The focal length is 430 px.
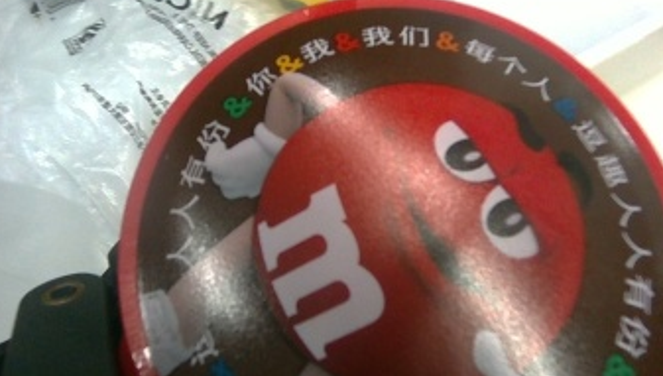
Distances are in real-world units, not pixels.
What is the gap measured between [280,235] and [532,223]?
0.129ft

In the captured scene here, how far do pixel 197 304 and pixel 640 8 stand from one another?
0.993ft

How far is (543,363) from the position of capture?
0.061m

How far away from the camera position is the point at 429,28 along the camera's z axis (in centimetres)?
7.5

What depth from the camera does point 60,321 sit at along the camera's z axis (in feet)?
0.204

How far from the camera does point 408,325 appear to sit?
0.062 m

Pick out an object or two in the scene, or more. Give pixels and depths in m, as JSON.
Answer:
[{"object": "red round candy tin", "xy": [412, 225], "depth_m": 0.066}]

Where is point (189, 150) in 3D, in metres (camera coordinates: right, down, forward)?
(-0.023, -0.006, 0.068)

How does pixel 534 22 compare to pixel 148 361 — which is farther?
pixel 534 22

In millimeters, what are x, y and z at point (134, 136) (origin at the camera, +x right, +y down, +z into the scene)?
(-85, -22, 183)

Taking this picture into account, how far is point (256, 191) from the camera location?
6.8cm

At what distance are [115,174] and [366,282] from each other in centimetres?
15.1

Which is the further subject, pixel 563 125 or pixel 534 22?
pixel 534 22

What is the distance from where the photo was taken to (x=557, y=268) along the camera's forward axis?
0.066 m

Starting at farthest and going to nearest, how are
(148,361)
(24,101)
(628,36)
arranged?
(24,101), (628,36), (148,361)

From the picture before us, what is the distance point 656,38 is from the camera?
14.5 cm

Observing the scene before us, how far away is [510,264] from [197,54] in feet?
0.576

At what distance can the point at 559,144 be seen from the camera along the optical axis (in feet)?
0.232
